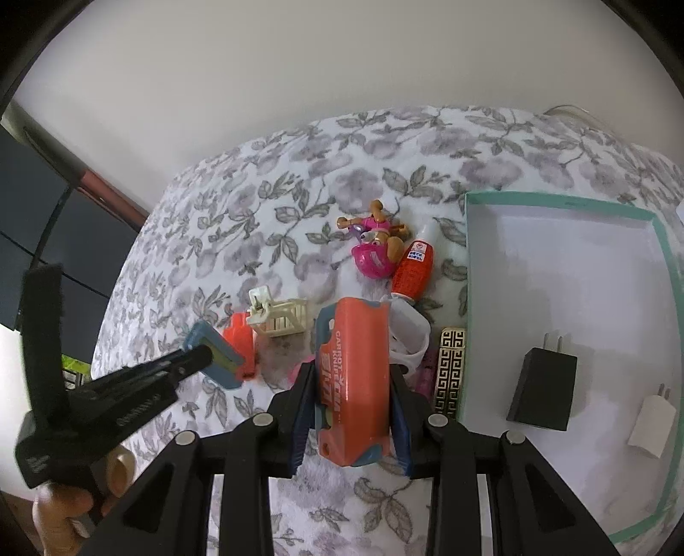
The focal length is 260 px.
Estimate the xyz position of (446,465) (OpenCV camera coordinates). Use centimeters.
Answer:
(2.6, 4.3, 5.6)

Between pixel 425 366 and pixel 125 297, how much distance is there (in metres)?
0.667

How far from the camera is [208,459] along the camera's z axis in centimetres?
6.1

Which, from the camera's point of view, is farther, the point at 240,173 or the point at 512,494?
the point at 240,173

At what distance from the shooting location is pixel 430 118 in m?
0.293

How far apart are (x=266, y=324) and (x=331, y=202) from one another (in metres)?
0.159

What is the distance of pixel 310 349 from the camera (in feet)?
0.767

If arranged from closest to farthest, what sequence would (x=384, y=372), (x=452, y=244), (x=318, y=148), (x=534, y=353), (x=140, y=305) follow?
(x=384, y=372)
(x=534, y=353)
(x=452, y=244)
(x=318, y=148)
(x=140, y=305)

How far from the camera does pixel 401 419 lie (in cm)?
8.0

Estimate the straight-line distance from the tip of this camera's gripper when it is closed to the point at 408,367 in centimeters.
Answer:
5.3

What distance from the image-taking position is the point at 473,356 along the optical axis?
17.7 centimetres

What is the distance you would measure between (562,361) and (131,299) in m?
0.716

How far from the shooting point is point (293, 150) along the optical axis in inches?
15.03

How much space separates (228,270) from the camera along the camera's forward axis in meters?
0.324

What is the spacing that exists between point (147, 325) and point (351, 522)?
17.58 inches

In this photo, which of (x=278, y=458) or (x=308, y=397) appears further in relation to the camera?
(x=308, y=397)

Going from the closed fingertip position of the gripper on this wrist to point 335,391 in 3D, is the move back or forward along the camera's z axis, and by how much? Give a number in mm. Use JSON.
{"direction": "back", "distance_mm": 33}

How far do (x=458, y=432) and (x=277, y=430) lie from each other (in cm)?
5.6

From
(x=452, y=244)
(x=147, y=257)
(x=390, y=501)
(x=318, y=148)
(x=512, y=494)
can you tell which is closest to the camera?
(x=512, y=494)

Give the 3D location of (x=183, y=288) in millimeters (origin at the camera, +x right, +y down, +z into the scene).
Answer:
(-258, -19, 357)

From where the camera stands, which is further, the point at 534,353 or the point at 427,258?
the point at 427,258

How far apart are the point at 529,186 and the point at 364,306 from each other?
0.243m

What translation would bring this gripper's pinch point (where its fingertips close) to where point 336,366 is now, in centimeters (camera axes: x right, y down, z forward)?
(-0.5, -1.2, -3.2)

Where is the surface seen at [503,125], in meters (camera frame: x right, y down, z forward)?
(0.207, -0.232, 0.243)

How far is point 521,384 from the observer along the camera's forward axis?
5.52 inches

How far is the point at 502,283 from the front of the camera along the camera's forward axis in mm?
186

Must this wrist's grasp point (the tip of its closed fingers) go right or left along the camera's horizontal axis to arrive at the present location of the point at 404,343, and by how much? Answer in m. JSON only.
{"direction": "right", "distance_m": 0.039}
